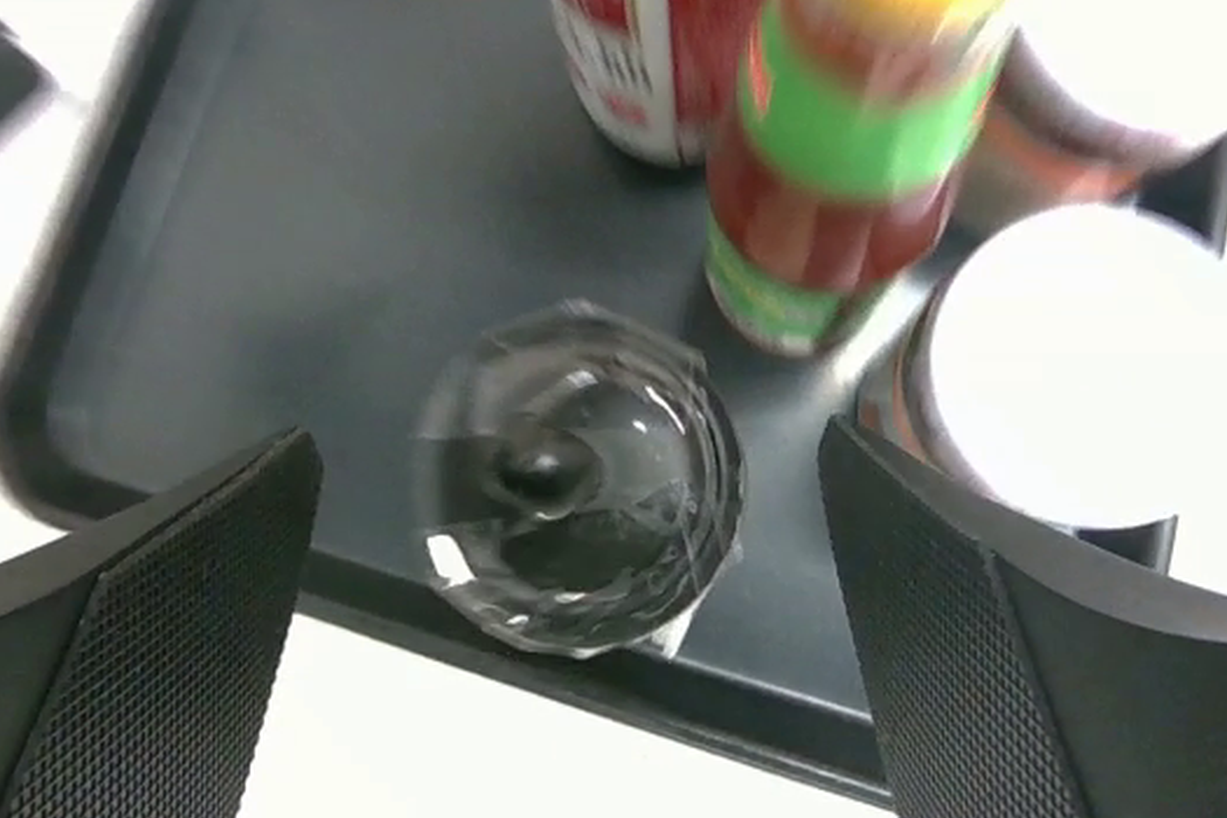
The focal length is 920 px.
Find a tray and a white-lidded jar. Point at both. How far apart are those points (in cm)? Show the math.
Tray: pixel (351, 169), depth ~ 31.3 cm
White-lidded jar: pixel (1052, 379), depth ~ 17.9 cm
Gap across the image ~ 18.4 cm
Depth gap = 31.3 - 17.9 = 13.4 cm
Straight-line distance = sqrt(gap across the image**2 + depth gap**2) = sqrt(18.4**2 + 13.4**2) = 22.8 cm
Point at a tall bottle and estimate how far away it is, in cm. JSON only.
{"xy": [877, 40], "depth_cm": 11.4}
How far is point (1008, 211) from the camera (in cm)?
25.1
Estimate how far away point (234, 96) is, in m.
0.32
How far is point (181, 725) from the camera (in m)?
0.10
